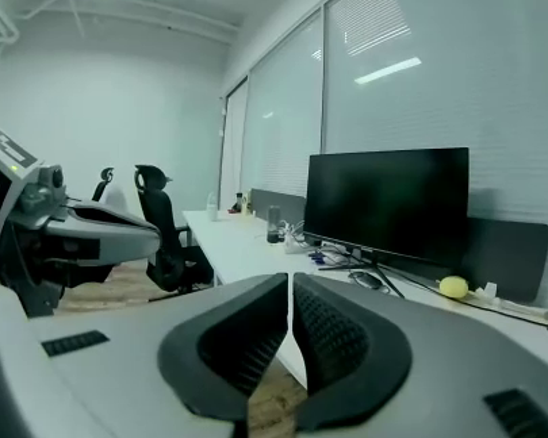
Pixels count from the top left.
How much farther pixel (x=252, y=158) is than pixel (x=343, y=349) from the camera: 6.5 feet.
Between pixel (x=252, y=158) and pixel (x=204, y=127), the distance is 4.9 feet.
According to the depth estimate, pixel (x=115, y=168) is 8.0 feet from the camera.
